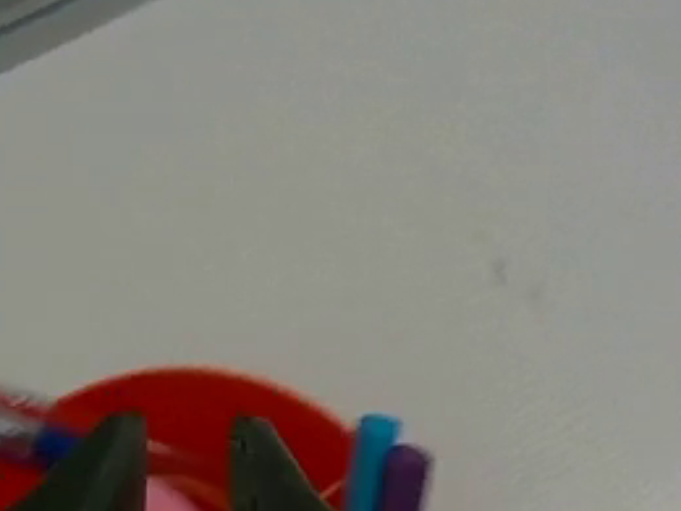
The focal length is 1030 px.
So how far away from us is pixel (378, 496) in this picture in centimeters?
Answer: Roughly 27.6 cm.
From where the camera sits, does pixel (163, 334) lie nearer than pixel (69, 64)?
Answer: yes
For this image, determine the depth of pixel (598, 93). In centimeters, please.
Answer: Pixel (598, 93) sits about 47.4 cm away.
